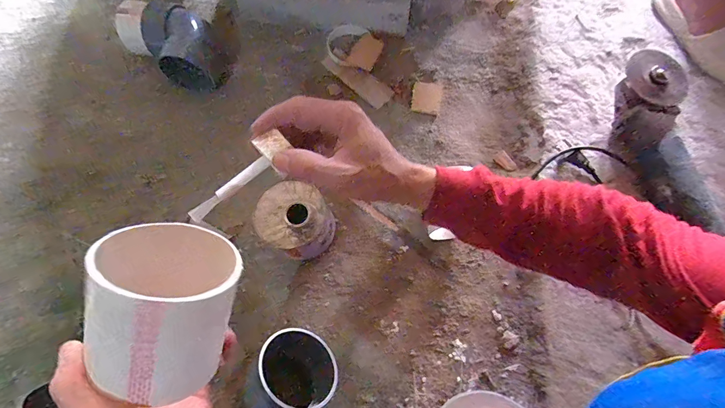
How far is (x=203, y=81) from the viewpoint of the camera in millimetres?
657

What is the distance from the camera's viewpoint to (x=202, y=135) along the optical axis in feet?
2.17

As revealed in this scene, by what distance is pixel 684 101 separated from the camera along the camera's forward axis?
590 millimetres

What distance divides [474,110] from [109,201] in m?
0.66

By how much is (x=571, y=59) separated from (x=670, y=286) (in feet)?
1.79

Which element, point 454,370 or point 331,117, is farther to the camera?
point 454,370

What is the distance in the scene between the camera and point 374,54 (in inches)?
27.62

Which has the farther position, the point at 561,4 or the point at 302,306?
the point at 561,4

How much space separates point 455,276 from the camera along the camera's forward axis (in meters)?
0.56

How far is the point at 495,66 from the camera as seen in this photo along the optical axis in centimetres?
70.5

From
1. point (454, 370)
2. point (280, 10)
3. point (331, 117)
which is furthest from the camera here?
point (280, 10)

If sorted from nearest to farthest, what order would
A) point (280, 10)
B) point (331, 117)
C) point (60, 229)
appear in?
point (331, 117), point (60, 229), point (280, 10)

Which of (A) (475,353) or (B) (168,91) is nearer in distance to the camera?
(A) (475,353)

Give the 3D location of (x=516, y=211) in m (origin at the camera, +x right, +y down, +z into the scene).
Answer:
(0.136, 0.007, 0.319)

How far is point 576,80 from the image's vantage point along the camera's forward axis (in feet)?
2.14

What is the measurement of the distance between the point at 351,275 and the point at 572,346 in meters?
0.32

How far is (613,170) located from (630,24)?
342 millimetres

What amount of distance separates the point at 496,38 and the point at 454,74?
0.13m

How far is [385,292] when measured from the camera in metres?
0.56

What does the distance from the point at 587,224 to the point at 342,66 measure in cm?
53.2

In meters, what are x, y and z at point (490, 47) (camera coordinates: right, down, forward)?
(0.256, -0.313, 0.725)

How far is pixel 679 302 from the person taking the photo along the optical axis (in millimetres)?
264

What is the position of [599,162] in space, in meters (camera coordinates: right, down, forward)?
(0.378, -0.065, 0.578)
